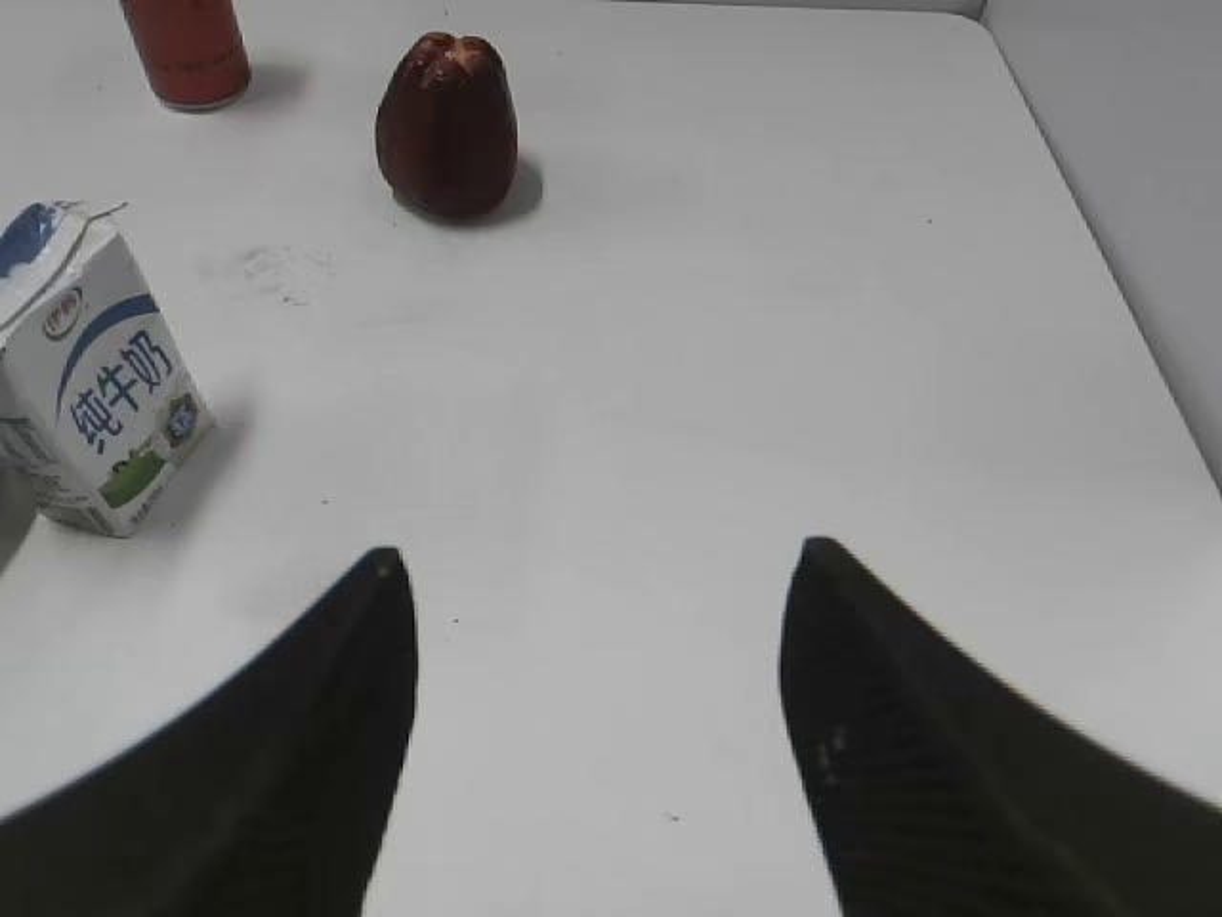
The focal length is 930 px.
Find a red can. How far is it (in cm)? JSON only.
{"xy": [186, 42], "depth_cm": 46.3}
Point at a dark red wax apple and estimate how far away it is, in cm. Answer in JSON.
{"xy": [447, 125], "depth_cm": 39.4}
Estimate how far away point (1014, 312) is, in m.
0.394
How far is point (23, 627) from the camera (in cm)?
31.9
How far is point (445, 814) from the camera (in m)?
0.279
